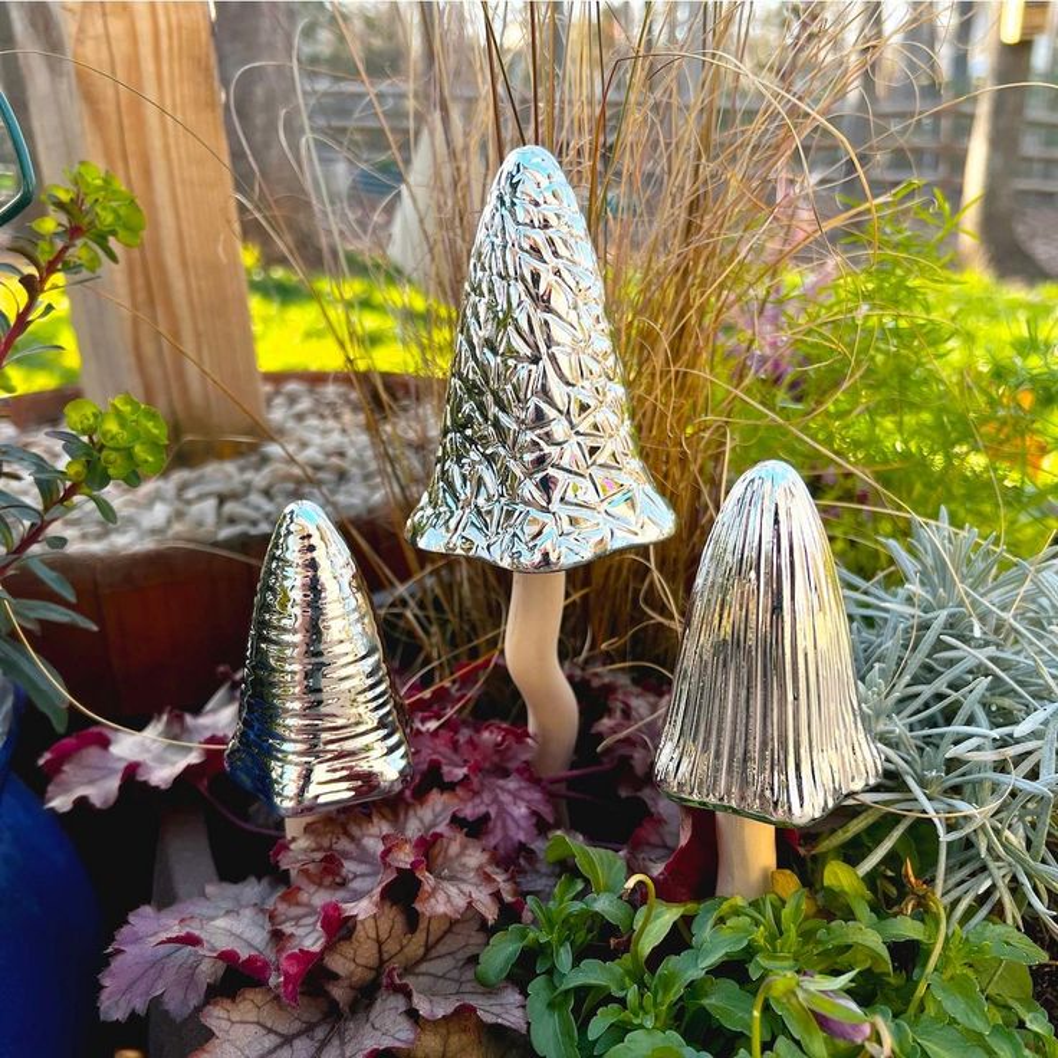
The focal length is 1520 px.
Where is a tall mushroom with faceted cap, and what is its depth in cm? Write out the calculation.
Position in the image: (535, 431)
Edges: (531, 147), (548, 772)
Size in pixels = √((548 − 531)² + (772 − 147)²) = 625 px
Actual size ≈ 28.0 cm
Distance from the camera = focal length × actual size ÷ size in pixels = 1520 × 28.0 ÷ 625 = 68.1 cm
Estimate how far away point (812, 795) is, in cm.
62.1
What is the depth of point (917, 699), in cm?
74.3
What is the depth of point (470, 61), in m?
0.904
